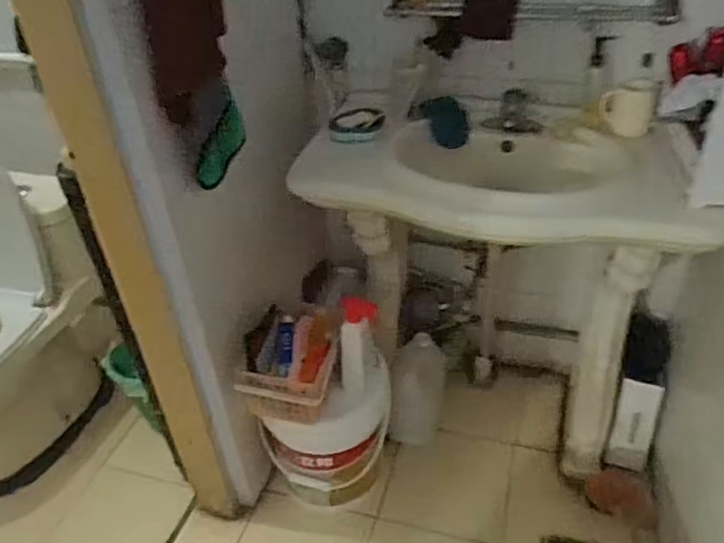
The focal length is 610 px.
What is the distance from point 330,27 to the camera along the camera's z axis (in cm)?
139.4

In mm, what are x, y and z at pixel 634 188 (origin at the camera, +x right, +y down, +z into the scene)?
(512, -156, 1139)

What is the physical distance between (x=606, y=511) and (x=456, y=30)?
3.902 feet

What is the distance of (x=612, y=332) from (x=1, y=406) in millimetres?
1601

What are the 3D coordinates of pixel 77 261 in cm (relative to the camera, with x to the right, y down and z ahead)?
(-75.0, -2.7, 163.6)

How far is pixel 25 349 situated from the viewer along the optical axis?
166.1 cm

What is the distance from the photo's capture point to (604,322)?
4.699 feet

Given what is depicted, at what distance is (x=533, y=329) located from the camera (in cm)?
171.7

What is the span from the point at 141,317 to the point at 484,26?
3.036 ft

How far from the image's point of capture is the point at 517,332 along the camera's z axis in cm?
170.4

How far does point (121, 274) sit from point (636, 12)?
1.119m

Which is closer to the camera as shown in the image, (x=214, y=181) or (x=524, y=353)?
(x=214, y=181)

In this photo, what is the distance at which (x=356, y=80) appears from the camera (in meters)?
1.428

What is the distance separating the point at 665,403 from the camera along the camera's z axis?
1474 millimetres

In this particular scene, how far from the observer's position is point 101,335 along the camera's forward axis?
1780 millimetres

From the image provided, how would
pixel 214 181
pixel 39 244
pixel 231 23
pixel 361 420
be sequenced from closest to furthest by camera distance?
pixel 214 181 < pixel 231 23 < pixel 361 420 < pixel 39 244

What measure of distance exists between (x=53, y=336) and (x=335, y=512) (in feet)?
2.967

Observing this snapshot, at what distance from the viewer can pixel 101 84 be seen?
2.864ft

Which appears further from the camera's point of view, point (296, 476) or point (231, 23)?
point (296, 476)

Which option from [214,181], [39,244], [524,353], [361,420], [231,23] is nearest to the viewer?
[214,181]

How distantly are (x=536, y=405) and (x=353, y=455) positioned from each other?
615 mm

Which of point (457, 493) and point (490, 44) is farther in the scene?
point (457, 493)

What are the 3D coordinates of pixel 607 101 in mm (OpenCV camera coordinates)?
(520, -361, 1286)
